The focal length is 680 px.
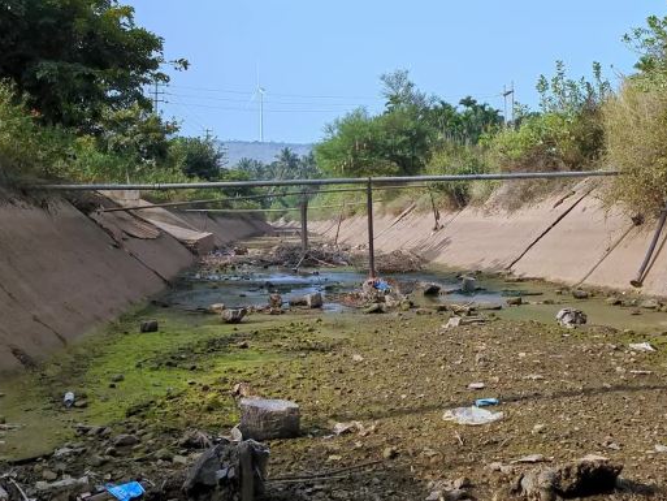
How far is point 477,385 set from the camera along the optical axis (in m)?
4.64

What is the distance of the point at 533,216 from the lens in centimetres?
1456

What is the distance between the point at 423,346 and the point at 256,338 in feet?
5.96

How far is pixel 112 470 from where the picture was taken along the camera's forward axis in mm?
3328

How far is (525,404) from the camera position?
420cm

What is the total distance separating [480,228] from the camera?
17.2 meters

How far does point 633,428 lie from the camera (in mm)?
3687

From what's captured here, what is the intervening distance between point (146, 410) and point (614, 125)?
981 centimetres

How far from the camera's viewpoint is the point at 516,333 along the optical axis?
6595 millimetres

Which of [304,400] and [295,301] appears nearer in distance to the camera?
[304,400]

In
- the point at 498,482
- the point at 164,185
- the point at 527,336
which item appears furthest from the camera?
the point at 164,185

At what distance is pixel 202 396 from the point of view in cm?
470

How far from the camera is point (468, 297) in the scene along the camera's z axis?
10591 millimetres

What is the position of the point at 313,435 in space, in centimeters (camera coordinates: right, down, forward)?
(-11, 103, 380)

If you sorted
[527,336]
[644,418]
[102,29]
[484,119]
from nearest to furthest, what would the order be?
[644,418] < [527,336] < [102,29] < [484,119]

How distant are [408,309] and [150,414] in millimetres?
5358

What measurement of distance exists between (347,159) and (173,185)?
2297 cm

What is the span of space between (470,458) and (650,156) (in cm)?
846

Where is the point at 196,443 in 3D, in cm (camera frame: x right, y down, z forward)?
(-74, 104, 367)

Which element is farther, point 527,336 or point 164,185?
point 164,185

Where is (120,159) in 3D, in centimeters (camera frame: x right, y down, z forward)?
(-648, -277, 2061)

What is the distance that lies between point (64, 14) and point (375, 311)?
369 inches

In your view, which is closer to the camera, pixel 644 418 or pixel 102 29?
pixel 644 418
